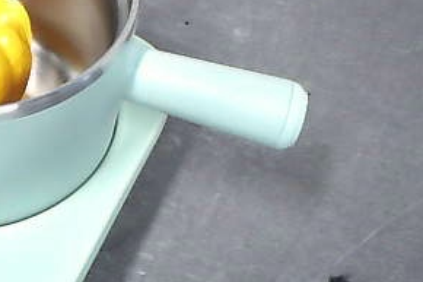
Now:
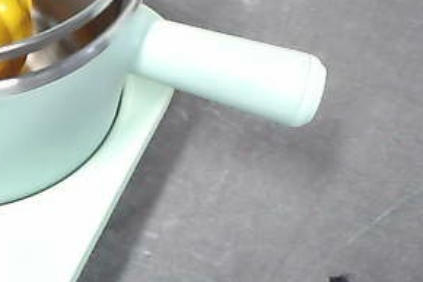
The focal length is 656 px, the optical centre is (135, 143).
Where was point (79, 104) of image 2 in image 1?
[75, 128]
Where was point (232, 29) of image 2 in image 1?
[223, 60]
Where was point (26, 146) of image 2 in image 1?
[26, 168]
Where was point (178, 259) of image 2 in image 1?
[173, 279]
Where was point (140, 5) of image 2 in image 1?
[132, 36]
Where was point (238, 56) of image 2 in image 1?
[224, 82]
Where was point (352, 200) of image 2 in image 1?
[340, 222]
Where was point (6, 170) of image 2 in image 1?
[7, 191]
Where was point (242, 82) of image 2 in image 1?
[229, 107]
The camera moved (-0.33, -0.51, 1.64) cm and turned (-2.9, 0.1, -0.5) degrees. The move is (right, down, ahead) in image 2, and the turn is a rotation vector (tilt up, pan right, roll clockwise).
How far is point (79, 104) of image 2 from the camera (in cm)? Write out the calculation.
In image 1: (75, 128)
Lens distortion: small
Without the rotation = (75, 128) rotated by (2.9, -0.1, 0.5) degrees = (74, 94)
Disparity in y = 94 - 104 = -10 px
Pixels from centre = 94 - 143 = -49 px
Depth = (focal length * move down - pixels from centre * move ahead) / disparity = (656 * (-0.51) - (-49) * 1.64) / (-10) = (-334.56 - (-80.36)) / (-10) = -254.2 / (-10) = 25.4 cm
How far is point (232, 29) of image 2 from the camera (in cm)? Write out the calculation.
In image 1: (223, 60)
Lens distortion: small
Without the rotation = (223, 60) rotated by (2.9, -0.1, 0.5) degrees = (223, 27)
Disparity in x = 223 - 232 = -9 px, too small to triangulate
Depth ≈ 45.3 cm
